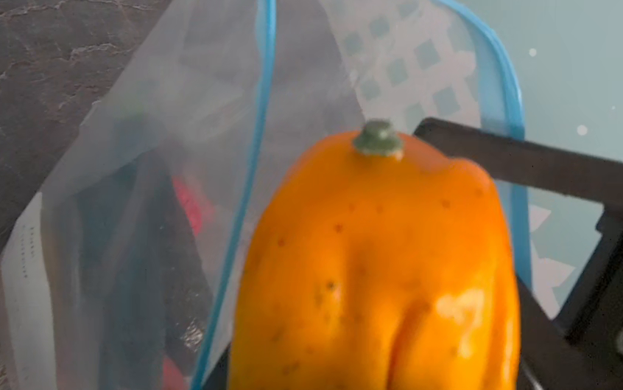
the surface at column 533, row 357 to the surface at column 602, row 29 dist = 18.1 inches
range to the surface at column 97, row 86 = 15.1 inches
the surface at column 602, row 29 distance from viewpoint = 17.9 inches
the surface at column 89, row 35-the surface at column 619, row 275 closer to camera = the surface at column 619, row 275
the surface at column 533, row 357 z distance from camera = 4.5 inches
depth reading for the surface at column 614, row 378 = 4.3 inches
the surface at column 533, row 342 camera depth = 4.5 inches
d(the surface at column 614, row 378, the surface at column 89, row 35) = 15.7 inches
